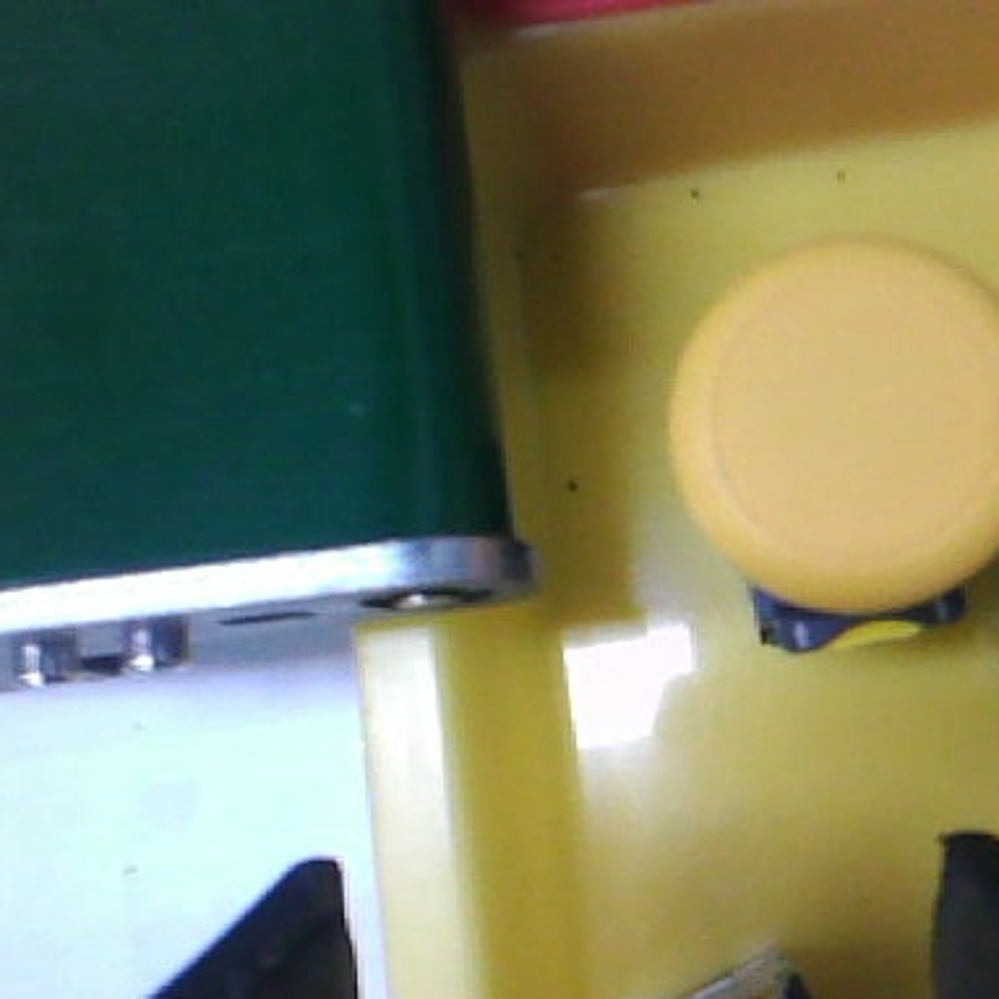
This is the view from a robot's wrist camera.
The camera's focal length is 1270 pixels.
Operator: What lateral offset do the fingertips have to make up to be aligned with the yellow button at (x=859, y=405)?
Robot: right: 2.0 cm
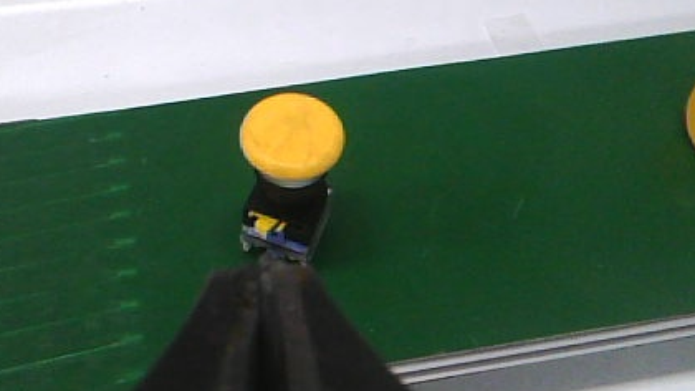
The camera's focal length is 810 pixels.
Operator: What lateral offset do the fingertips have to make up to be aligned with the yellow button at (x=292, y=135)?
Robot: right: 1.7 cm
